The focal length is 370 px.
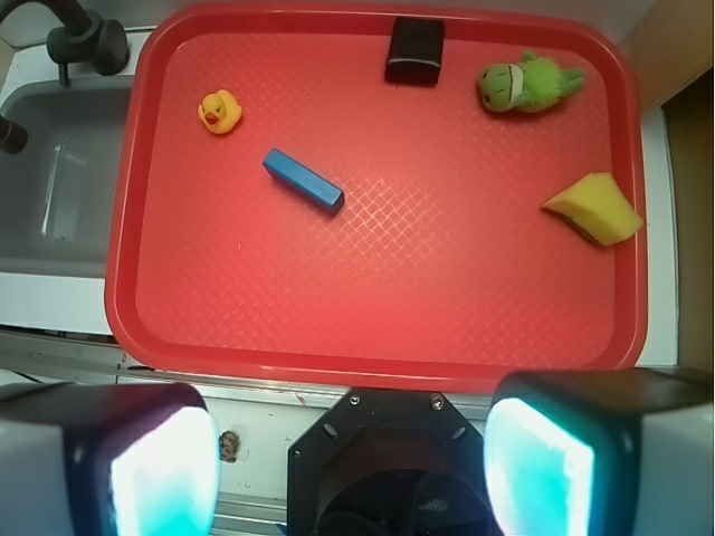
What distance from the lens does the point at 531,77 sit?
277 mm

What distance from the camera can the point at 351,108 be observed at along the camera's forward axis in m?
0.312

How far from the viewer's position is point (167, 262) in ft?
1.002

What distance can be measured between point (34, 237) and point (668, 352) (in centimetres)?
57.8

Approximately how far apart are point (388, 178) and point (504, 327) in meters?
0.154

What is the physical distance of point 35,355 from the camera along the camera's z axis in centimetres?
31.2

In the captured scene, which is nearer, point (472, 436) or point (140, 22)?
point (472, 436)

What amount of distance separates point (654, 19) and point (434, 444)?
379 millimetres

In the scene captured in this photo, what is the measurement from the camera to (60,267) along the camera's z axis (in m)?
0.319

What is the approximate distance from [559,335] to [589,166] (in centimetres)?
14.7

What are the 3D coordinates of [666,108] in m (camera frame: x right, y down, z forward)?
(0.301, -0.152, 0.305)

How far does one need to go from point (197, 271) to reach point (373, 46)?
249 mm

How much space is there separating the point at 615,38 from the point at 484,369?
1.046ft

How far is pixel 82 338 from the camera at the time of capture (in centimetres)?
31.3

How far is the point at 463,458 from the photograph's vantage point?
0.277 m

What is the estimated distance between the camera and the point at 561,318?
0.962ft

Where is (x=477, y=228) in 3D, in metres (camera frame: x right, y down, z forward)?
(0.113, -0.037, 0.301)

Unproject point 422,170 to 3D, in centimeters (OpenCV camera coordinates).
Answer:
(6.9, -8.6, 30.6)

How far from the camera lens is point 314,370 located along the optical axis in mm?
286
